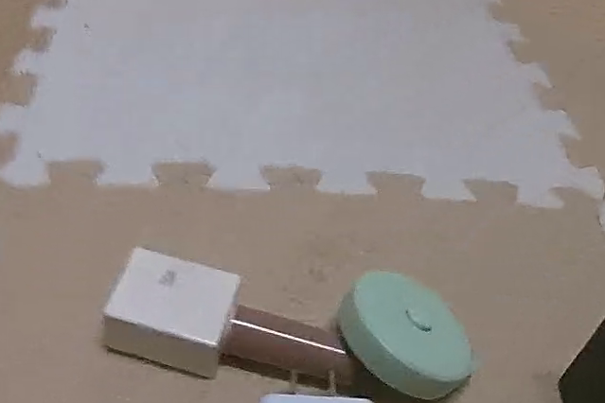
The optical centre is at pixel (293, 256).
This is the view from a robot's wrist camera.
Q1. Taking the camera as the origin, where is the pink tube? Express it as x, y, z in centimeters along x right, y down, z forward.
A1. (-0.2, 1.4, 23.4)

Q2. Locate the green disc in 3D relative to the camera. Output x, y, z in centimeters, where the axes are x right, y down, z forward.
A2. (4.0, 1.1, 23.0)

